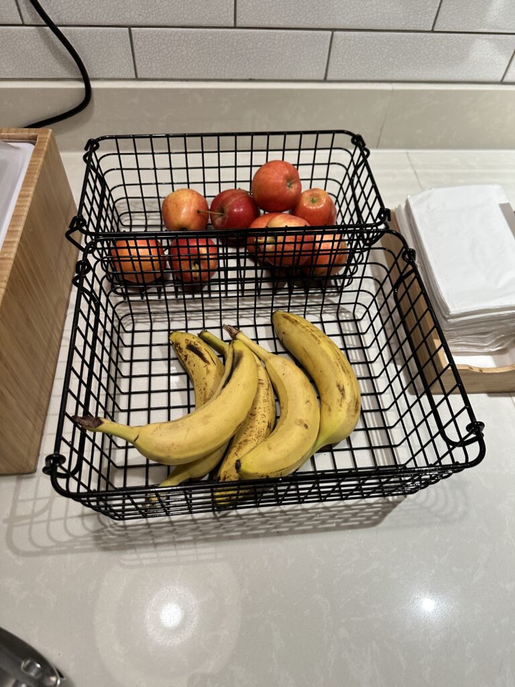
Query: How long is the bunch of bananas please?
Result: Approximately 24.0 centimeters.
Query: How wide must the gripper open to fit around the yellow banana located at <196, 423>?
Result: Maybe 3.6 centimeters.
